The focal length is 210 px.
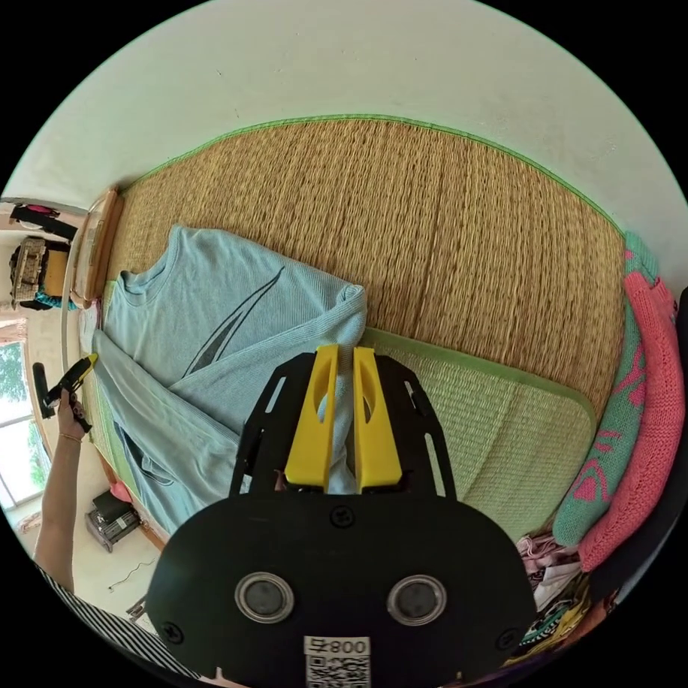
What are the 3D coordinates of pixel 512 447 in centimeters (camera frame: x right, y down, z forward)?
(22.2, 13.2, 20.2)

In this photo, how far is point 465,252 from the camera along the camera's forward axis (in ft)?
0.67

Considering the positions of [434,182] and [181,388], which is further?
[181,388]

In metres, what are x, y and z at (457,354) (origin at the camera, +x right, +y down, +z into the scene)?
(0.126, 0.010, 0.212)

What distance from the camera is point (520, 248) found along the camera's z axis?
0.609ft

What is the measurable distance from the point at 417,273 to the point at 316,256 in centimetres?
11.9

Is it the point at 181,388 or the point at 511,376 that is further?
the point at 181,388

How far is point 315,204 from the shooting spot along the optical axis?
23.0 centimetres

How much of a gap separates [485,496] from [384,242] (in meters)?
0.37

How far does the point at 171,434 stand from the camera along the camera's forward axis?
0.30 meters

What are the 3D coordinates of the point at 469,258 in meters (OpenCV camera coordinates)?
(0.141, -0.098, 0.202)

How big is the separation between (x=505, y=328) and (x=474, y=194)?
0.546ft

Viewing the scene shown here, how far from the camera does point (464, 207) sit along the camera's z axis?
7.70 inches

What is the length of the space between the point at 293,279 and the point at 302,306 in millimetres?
34

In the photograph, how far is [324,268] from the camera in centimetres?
23.8

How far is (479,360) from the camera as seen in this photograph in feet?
0.68

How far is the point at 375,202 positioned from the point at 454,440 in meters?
0.30

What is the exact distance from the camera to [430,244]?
210mm

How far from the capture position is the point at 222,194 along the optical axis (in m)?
0.26

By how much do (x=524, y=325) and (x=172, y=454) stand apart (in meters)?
0.60
